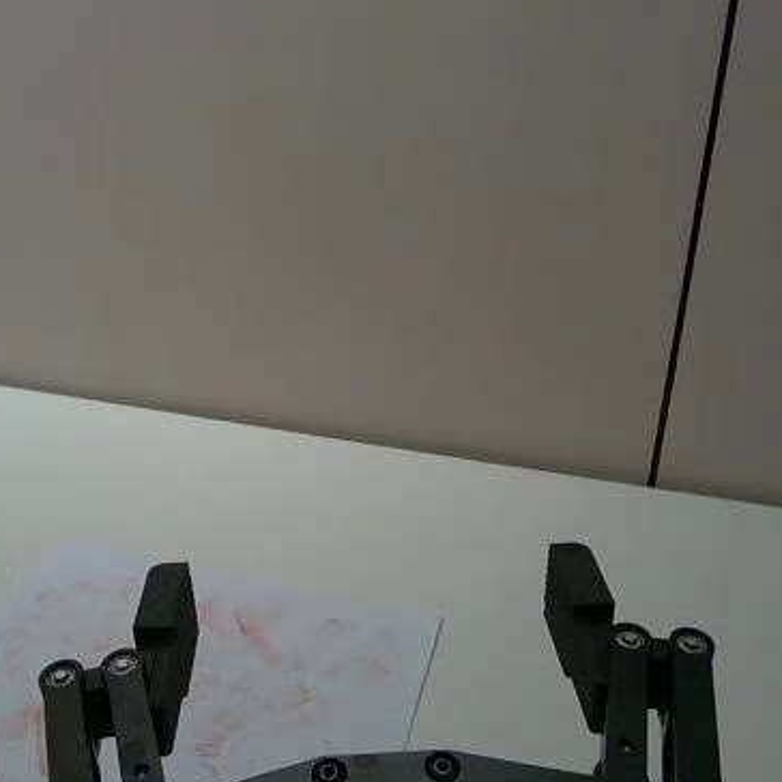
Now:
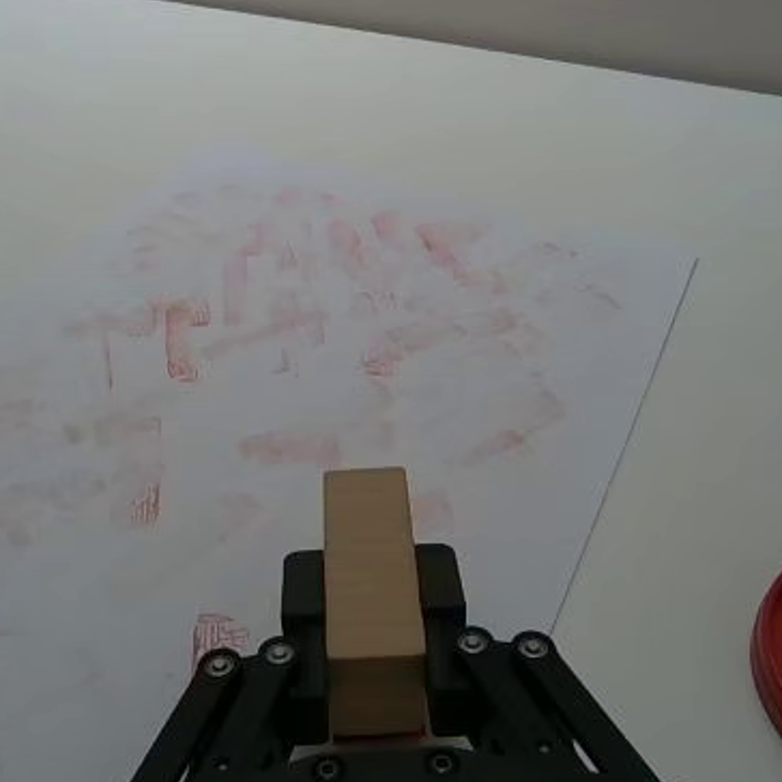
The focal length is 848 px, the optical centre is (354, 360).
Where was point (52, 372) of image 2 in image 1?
out of view
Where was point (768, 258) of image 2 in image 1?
[488, 618]
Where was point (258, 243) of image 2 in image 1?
[108, 639]
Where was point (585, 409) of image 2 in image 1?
hidden
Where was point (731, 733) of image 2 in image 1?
out of view
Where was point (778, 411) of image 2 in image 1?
[496, 750]
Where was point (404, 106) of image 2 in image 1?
[219, 495]
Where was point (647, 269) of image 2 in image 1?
[404, 636]
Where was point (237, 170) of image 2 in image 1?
[86, 568]
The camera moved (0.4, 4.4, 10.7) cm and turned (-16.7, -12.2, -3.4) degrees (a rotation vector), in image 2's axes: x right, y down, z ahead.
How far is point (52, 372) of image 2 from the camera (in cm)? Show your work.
Same point in image 1: out of view, so can't triangulate
Depth ≈ 24.6 cm
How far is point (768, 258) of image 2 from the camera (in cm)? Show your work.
Same point in image 1: (488, 618)
Lens distortion: small
With the camera's turn undone = (488, 618) rotated by (16.7, 12.2, 3.4) degrees = (664, 382)
Disparity in y = 382 - 258 = 124 px
Pixels from centre = 382 - 360 = 22 px
Depth = (focal length × move down - pixels from centre × move ahead) / disparity = (848 × 4.4 - 22 × 10.7) / 124 = (3731.2 - 235.4) / 124 = 3495.8 / 124 = 28.2 cm
